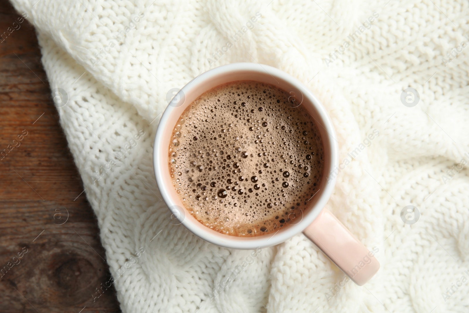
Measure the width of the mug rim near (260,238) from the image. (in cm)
7.6 centimetres

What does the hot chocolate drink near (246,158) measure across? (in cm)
7.1 centimetres

